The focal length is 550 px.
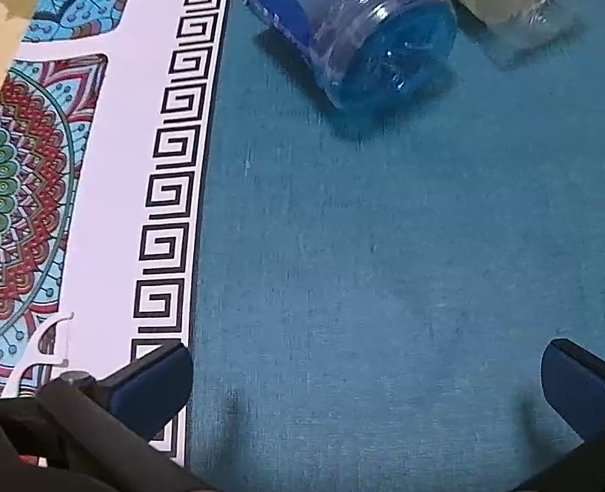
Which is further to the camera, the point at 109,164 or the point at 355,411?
the point at 109,164

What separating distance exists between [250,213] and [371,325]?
0.226 ft

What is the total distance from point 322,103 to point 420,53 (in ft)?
0.17

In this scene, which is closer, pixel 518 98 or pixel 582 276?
pixel 582 276

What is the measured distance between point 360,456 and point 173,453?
0.07 m

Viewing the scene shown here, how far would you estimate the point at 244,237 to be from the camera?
0.23 meters

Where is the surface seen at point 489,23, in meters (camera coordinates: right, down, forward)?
(0.089, -0.108, 0.243)

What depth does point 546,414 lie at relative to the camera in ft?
0.62

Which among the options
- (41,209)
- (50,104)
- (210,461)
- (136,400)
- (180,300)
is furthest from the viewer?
(50,104)

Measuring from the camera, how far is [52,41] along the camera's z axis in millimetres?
286

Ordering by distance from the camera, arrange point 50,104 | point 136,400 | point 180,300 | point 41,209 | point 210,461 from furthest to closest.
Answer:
point 50,104 → point 41,209 → point 180,300 → point 210,461 → point 136,400

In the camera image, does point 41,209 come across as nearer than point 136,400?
No

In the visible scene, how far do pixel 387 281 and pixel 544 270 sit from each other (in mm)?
65

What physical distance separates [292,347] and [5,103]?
202 mm

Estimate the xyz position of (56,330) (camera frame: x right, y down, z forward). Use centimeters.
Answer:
(-10.7, 3.7, 22.1)

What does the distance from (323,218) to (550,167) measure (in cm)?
10.3

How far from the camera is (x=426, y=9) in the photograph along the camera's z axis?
0.20m

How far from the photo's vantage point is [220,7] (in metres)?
0.28

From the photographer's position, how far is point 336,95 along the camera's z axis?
8.36 inches

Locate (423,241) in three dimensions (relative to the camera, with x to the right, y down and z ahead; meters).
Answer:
(0.049, -0.001, 0.220)

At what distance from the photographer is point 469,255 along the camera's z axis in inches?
8.49

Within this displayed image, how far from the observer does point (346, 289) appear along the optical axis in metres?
0.22

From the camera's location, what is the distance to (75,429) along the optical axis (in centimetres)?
8.2
